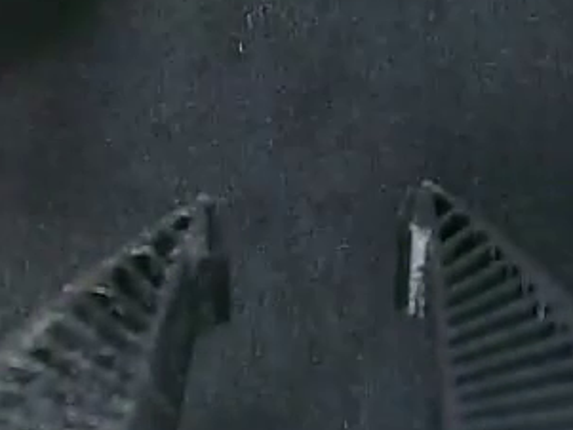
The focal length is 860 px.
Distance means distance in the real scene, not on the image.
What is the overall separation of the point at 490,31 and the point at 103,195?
0.322 ft

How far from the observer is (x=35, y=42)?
0.201m

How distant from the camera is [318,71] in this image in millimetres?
200

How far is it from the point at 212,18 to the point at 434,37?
53 millimetres

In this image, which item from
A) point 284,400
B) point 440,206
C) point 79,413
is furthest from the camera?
point 284,400

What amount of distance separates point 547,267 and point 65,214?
0.358 ft

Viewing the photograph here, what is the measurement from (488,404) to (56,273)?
0.405ft

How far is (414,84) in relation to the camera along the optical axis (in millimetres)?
200

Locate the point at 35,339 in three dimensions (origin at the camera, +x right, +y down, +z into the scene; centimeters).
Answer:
(-3.0, 1.5, 10.6)

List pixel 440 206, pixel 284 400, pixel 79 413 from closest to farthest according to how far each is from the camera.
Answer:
1. pixel 79 413
2. pixel 440 206
3. pixel 284 400

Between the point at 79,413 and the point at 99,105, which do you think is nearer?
the point at 79,413

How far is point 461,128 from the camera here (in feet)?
0.654

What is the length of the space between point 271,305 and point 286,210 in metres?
0.021

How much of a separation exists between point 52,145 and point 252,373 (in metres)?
0.069

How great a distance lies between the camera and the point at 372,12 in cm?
20.2

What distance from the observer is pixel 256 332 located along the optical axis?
0.642 ft

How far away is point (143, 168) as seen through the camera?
0.651 feet

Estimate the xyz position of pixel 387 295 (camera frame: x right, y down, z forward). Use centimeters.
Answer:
(2.3, 1.8, 19.6)

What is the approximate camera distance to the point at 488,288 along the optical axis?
4.65 inches

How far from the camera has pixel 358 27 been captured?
0.201 m

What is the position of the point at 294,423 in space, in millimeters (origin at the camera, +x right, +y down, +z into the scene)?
(2, 45, 194)

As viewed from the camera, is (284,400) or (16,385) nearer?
(16,385)

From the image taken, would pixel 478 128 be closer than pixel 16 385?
No
